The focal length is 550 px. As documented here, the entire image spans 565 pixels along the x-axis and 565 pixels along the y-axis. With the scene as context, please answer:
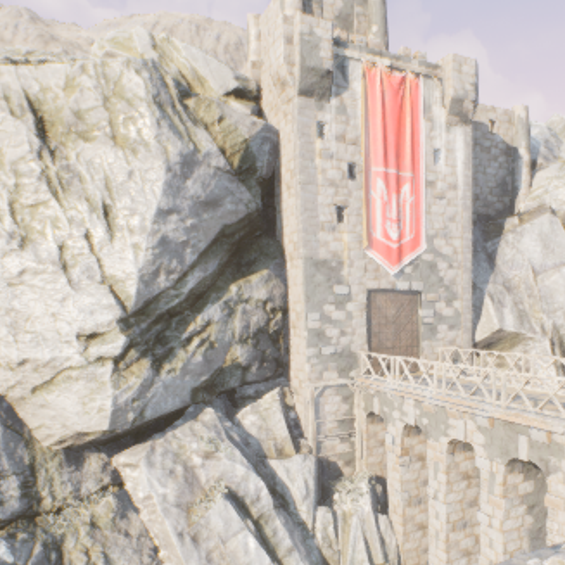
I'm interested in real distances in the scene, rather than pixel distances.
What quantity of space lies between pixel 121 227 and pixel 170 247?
1711 mm

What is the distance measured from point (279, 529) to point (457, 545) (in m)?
6.78

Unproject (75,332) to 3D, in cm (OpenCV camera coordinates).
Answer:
(-692, 190, 2056)

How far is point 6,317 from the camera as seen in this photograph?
20.9 m

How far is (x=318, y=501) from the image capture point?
22399mm

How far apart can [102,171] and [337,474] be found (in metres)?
15.3

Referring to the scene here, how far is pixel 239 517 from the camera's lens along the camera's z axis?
1968 cm

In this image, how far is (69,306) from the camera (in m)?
20.8

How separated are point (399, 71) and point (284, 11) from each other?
7269mm

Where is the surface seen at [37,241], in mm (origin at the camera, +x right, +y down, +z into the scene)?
(-8232, -1182, 21539)

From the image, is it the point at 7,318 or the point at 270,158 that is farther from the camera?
the point at 270,158

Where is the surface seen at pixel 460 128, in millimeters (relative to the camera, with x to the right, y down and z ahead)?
(8719, -7323, 27251)

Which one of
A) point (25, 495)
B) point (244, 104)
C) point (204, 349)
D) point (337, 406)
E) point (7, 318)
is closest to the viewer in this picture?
point (25, 495)

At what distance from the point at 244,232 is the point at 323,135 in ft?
17.6

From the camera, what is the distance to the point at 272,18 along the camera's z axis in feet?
110

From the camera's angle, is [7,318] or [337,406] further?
[337,406]

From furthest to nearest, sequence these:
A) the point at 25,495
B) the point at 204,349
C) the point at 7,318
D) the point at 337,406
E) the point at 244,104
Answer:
the point at 244,104
the point at 337,406
the point at 204,349
the point at 7,318
the point at 25,495

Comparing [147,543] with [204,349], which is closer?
[147,543]

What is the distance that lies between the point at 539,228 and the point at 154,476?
23.4 metres

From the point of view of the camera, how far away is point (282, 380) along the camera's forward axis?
25698mm

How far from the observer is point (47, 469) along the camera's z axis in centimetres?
2000

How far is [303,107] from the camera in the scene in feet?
80.2

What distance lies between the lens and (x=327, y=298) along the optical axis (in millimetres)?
24362
